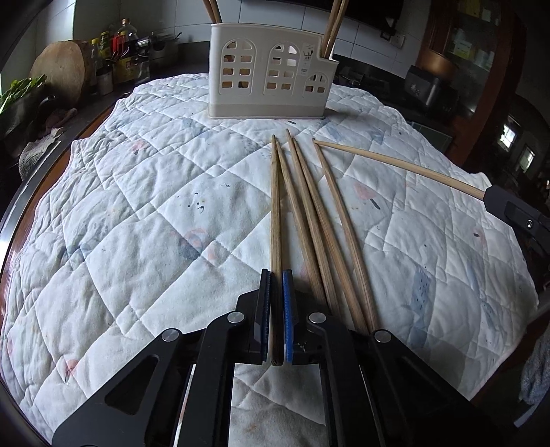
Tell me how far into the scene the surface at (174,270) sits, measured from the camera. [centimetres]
12.4 centimetres
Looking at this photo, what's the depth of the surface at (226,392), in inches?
1.8 inches
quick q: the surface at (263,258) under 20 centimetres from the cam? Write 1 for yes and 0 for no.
1
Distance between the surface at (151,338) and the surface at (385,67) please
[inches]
61.7 inches
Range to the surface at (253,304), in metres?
0.093 metres
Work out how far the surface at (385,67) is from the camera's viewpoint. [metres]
0.956 metres
